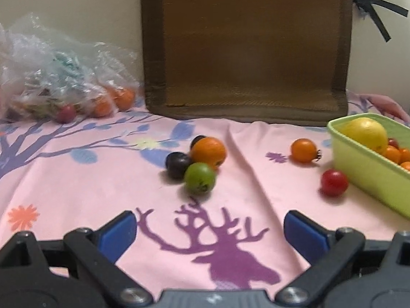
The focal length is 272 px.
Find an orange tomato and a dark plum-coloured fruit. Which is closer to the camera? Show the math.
Orange tomato: pixel (303, 150), depth ≈ 30.5 cm
Dark plum-coloured fruit: pixel (177, 164), depth ≈ 25.2 cm
Comparison: 25.2 < 30.5
Closer: dark plum-coloured fruit
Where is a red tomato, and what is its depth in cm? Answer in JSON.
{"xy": [334, 182], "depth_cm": 24.7}
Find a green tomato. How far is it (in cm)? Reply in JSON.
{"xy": [200, 177], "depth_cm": 23.1}
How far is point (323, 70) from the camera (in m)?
0.46
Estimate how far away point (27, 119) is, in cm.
33.8
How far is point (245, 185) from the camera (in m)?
0.26
